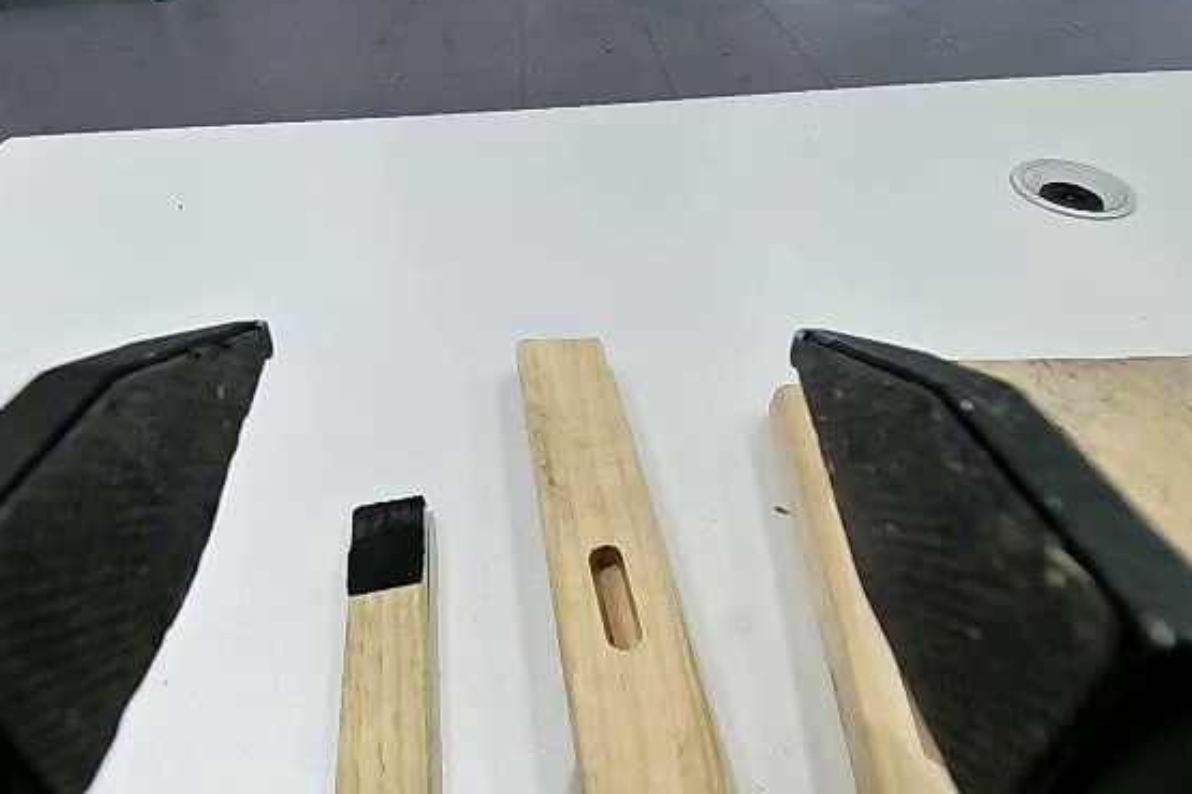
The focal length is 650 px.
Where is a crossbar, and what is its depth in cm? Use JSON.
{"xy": [385, 666], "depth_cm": 19.1}
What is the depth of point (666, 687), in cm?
17.8
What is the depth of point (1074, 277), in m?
0.309
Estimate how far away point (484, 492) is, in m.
0.241
